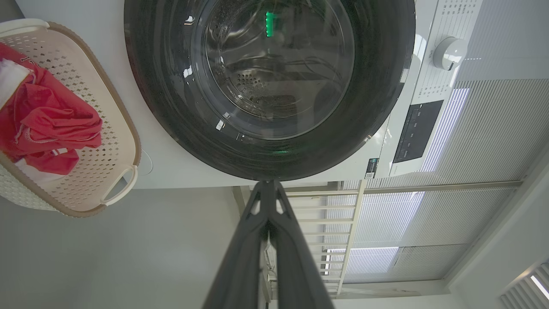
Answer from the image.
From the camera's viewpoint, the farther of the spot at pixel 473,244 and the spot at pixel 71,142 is the spot at pixel 473,244.
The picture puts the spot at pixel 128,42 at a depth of 1 ft.
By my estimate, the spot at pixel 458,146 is 5 ft from the camera.
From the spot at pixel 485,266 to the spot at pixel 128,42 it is 12 ft.
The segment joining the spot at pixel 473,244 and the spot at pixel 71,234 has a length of 12 ft.
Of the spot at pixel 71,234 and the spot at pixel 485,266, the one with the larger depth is the spot at pixel 485,266.
